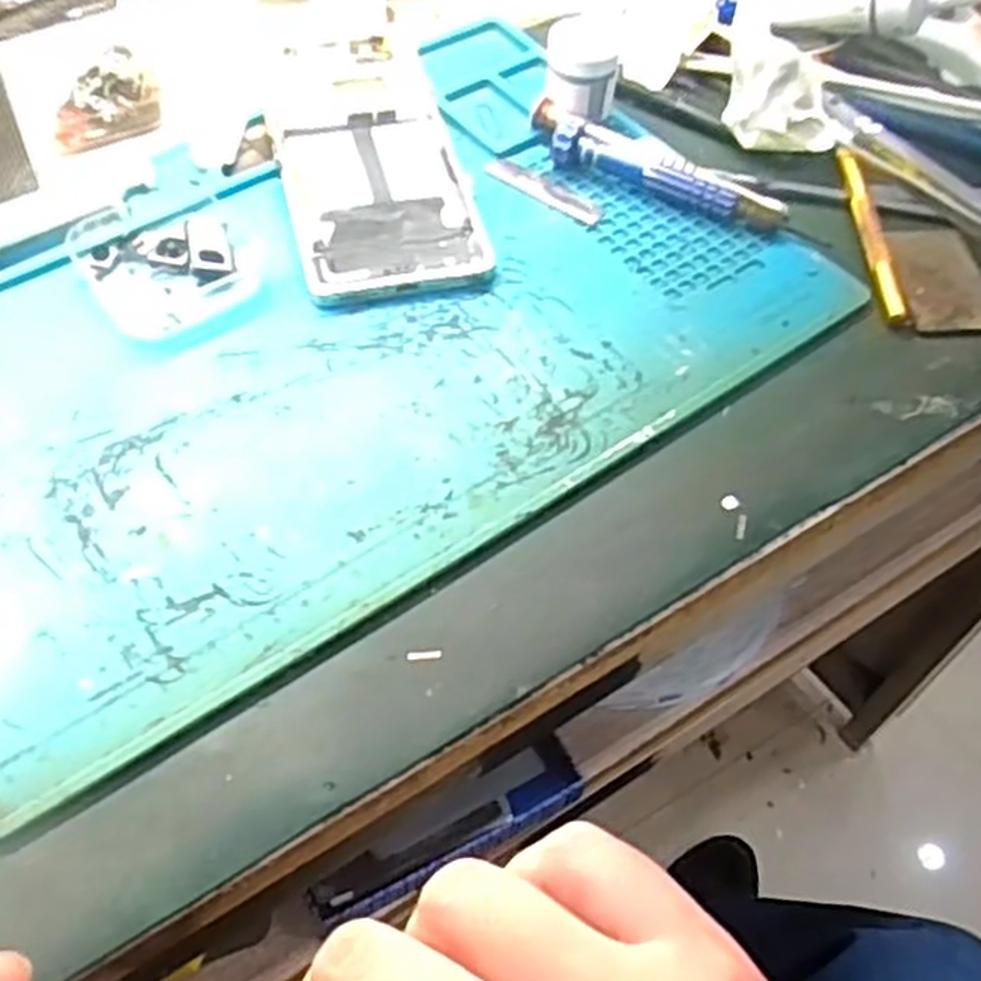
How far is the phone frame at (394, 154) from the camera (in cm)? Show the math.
Edge pixels: (347, 39), (411, 291)
Real size across the view ≈ 11.3 cm
Size in the image = √((411 - 347)² + (291 - 39)²) = 260 px
Focal length ≈ 990 px
Depth = focal length · real size / size in the image = 990 · 11.3 / 260 = 43.0 cm
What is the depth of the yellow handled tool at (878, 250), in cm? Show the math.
Edge pixels: (842, 147), (901, 328)
Real size across the view ≈ 8.0 cm
Size in the image = √((901 - 842)² + (328 - 147)²) = 190 px
Depth = focal length · real size / size in the image = 990 · 8.0 / 190 = 41.7 cm
